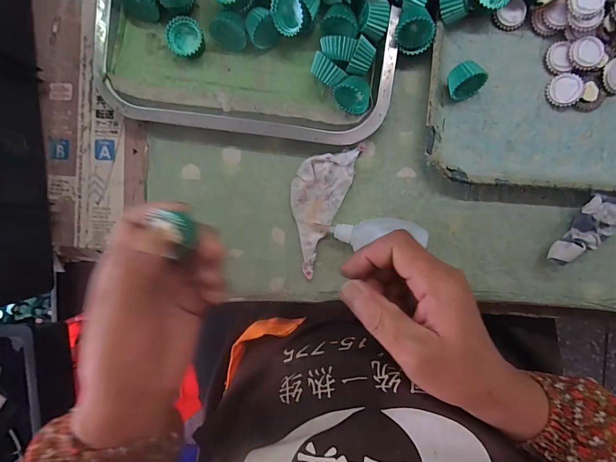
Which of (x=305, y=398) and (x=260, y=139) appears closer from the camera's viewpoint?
(x=305, y=398)

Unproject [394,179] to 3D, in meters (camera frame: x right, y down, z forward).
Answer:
(0.081, -0.048, 0.318)

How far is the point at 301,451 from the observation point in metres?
0.242

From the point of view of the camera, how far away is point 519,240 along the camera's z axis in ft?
0.991

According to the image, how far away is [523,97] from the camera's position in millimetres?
293

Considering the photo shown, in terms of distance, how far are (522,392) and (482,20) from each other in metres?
0.304

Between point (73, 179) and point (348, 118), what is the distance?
272 mm

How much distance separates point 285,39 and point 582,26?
0.253m

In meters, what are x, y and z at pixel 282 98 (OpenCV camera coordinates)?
(-0.021, -0.123, 0.330)

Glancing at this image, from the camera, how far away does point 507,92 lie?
0.295m

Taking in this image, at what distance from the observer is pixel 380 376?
0.869ft

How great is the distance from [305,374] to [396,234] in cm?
14.7

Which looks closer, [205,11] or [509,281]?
[509,281]

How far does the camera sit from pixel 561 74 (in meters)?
0.283

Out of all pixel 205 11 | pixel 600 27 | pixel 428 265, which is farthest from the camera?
pixel 205 11

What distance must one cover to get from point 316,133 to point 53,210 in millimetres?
271

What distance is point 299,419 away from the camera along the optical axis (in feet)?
0.942

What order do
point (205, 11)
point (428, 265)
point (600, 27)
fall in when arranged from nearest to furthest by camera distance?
point (428, 265) < point (600, 27) < point (205, 11)

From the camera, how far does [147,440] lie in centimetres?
26.9

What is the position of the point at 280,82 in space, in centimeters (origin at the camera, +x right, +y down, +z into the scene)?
(-2.3, -13.8, 33.0)

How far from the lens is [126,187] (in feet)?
1.183

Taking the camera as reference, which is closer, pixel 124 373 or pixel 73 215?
pixel 124 373

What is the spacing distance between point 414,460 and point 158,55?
392mm
